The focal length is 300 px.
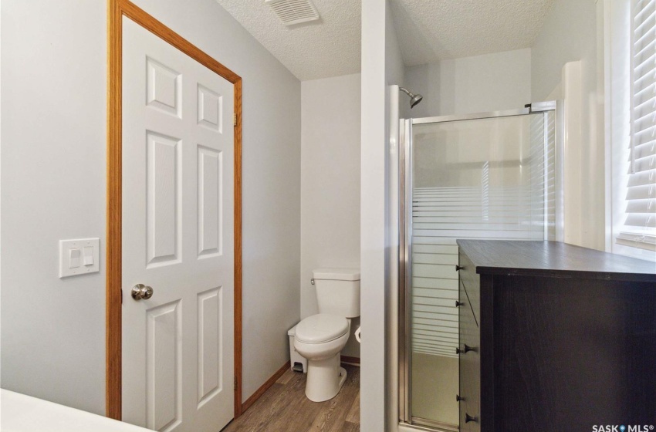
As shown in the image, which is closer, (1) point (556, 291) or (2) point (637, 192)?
(1) point (556, 291)

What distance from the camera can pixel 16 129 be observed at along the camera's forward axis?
0.88 meters

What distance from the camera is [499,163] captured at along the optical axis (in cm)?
162

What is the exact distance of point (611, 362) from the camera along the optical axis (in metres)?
0.66

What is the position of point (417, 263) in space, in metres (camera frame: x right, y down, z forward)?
(0.51, 0.27, 1.71)

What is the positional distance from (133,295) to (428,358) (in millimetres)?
1522

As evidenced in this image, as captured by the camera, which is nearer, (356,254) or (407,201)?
(407,201)

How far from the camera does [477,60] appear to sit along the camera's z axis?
2.30 metres

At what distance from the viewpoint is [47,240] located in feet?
3.14

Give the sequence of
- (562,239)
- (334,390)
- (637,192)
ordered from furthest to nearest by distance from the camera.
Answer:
(334,390) → (562,239) → (637,192)

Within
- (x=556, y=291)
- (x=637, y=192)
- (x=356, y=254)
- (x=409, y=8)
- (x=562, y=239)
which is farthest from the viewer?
(x=356, y=254)

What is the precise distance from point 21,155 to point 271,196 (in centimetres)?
144

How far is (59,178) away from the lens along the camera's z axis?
983 mm

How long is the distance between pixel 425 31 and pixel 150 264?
2106 millimetres

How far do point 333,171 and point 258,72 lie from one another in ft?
3.15

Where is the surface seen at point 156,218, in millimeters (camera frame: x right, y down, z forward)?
(-758, 12, 1327)

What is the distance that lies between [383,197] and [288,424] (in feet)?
4.66

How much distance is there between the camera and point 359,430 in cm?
172

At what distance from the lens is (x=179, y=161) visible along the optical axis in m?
1.44

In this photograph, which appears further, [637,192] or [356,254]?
[356,254]

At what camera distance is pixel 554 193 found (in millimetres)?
1490

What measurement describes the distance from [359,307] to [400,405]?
76cm

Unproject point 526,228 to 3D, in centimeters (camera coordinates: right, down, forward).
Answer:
(104, 7, 157)
